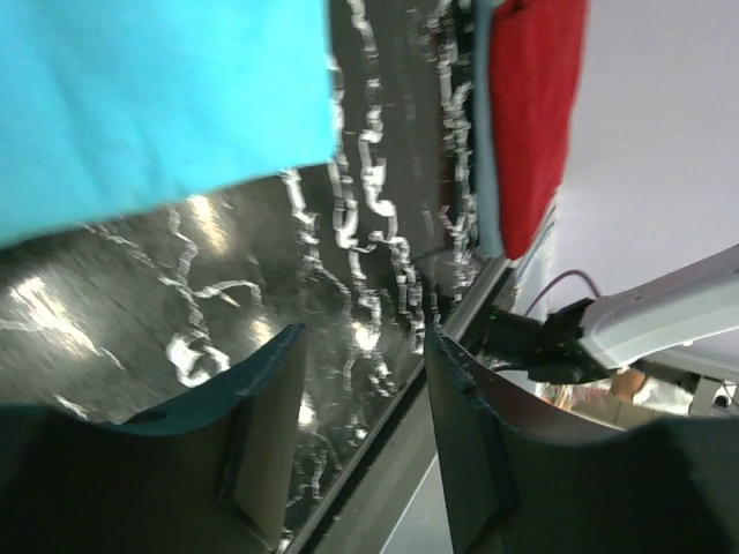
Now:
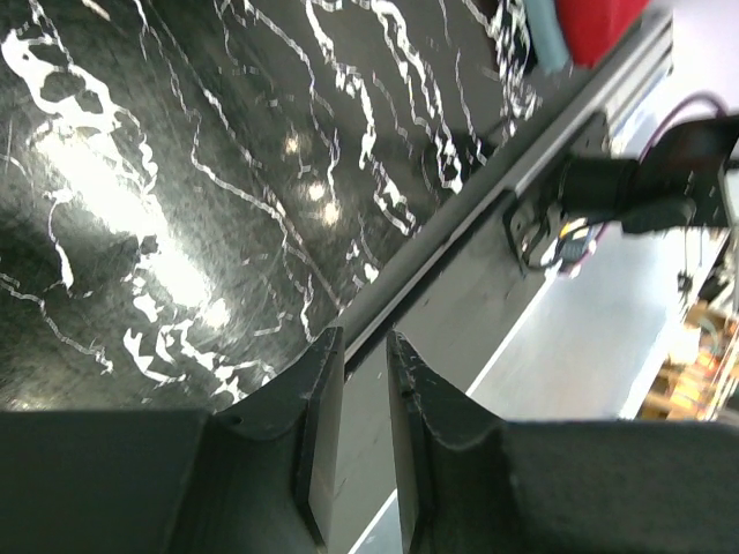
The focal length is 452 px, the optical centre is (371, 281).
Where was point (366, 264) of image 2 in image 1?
[359, 431]
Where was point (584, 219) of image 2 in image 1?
[501, 363]
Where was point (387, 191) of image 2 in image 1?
[380, 369]
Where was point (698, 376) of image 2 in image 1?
hidden
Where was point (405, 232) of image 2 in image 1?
[389, 397]
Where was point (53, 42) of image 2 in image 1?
[203, 335]
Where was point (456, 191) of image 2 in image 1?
[420, 354]
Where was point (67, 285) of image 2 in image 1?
hidden
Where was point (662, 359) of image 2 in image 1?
hidden
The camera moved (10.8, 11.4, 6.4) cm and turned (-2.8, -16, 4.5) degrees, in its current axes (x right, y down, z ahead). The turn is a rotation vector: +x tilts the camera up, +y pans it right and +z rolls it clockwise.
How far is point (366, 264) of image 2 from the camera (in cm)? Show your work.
Same point in image 1: (359, 431)
Lens distortion: small
With the camera's turn undone = (359, 431) rotated by (2.8, 16, -4.5) degrees = (498, 407)
Parallax in y = 407 - 264 = 143 px
Pixels from centre = 407 - 281 = 126 px
Depth = (focal length * move down - pixels from centre * move ahead) / parallax = (452 * 11.4 - 126 * 6.4) / 143 = (5152.8 - 806.4) / 143 = 4346.4 / 143 = 30.4 cm
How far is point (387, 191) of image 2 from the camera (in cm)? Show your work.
Same point in image 1: (380, 369)
Lens distortion: small
With the camera's turn undone = (380, 369) rotated by (2.8, 16, -4.5) degrees = (516, 344)
Parallax in y = 344 - 191 = 153 px
Pixels from centre = 344 - 281 = 63 px
Depth = (focal length * move down - pixels from centre * move ahead) / parallax = (452 * 11.4 - 63 * 6.4) / 153 = (5152.8 - 403.2) / 153 = 4749.6 / 153 = 31.0 cm
